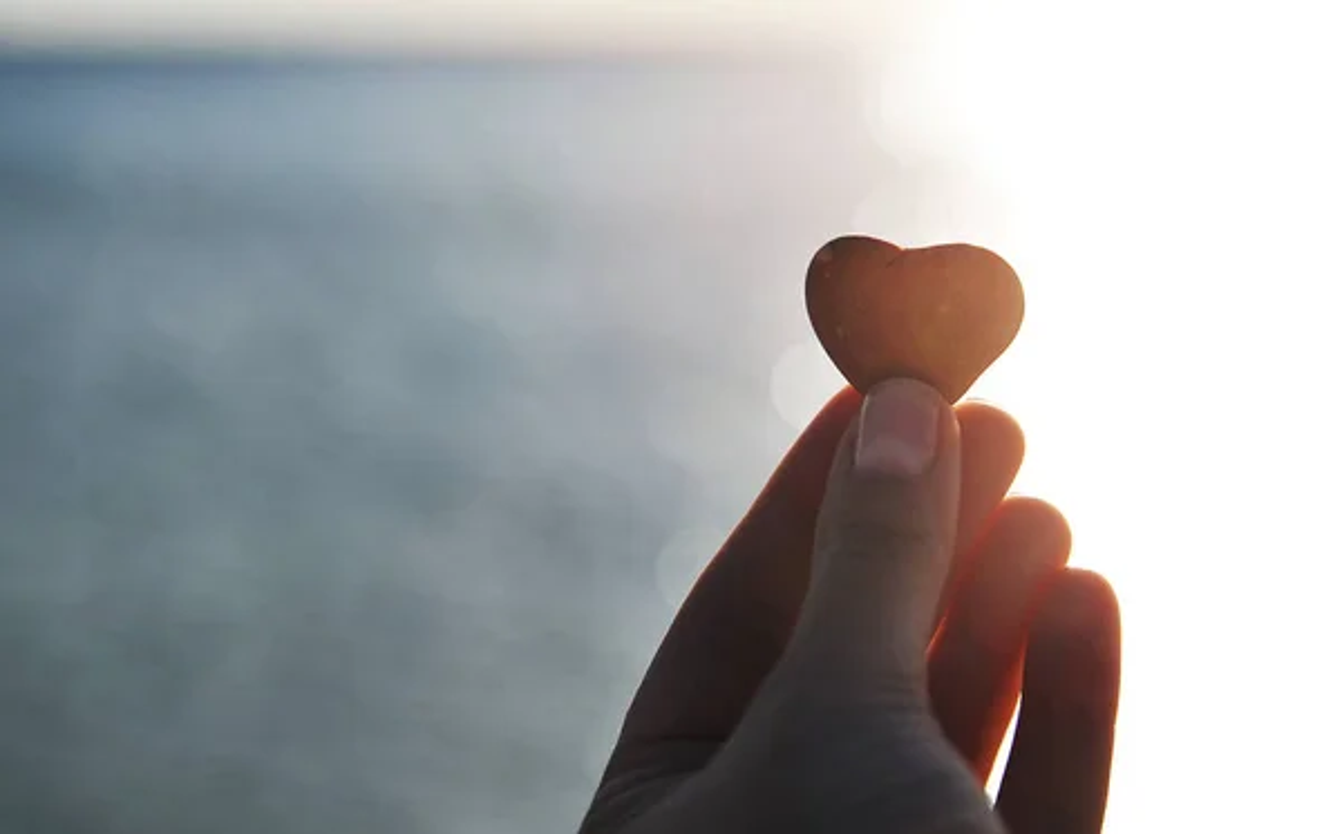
Prompt: how long the heart-shaped stone located at [913, 311] in real life
Measure in inches. Return JSON.
Response: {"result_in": 1.5}

